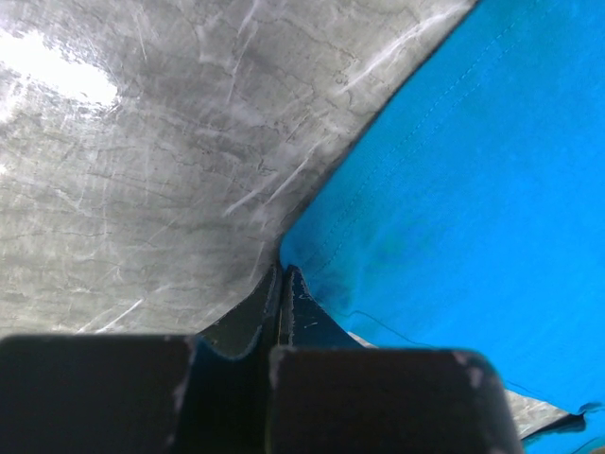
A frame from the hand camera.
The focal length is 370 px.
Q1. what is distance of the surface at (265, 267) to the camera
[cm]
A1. 14.9 centimeters.

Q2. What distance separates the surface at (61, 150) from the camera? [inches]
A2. 4.1 inches.

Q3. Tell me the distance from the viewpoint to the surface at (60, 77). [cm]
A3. 9.4 centimeters.

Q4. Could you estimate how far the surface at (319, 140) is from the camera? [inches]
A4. 4.9 inches.

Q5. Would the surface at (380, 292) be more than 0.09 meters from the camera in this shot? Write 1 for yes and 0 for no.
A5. 1

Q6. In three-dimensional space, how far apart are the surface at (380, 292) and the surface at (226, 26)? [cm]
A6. 12.8 centimeters.

